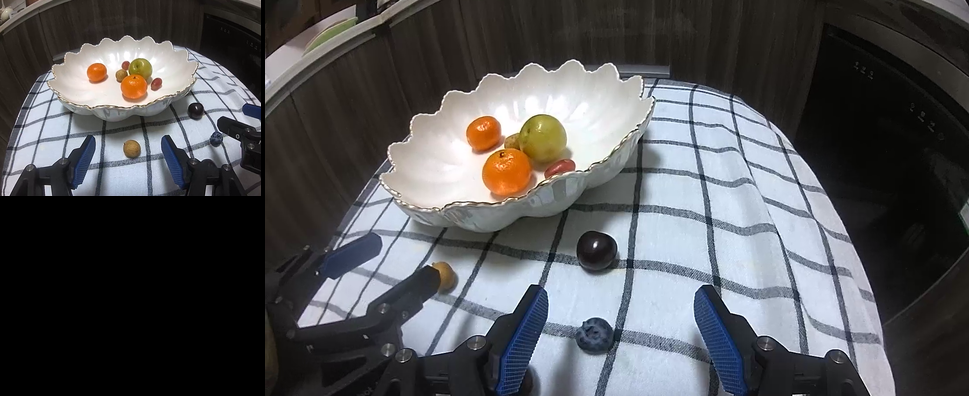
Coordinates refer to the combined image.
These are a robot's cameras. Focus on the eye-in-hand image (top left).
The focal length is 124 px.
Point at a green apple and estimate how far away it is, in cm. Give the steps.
Location: (140, 68)
Endpoints: (129, 64), (152, 72)
Size in pixels = sqrt((152 - 129)^2 + (72 - 64)^2) = 24 px
True size: about 4.6 cm
Distance = focal length * true size / size in pixels = 124 * 4.6 / 24 = 23.8 cm
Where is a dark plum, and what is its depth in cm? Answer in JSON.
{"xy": [196, 110], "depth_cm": 17.9}
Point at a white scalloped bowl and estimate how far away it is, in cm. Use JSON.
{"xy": [113, 114], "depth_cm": 13.5}
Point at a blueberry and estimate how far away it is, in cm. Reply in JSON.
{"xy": [216, 139], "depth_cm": 14.1}
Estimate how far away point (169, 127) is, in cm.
18.1
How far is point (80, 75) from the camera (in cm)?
27.0
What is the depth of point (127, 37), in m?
0.319
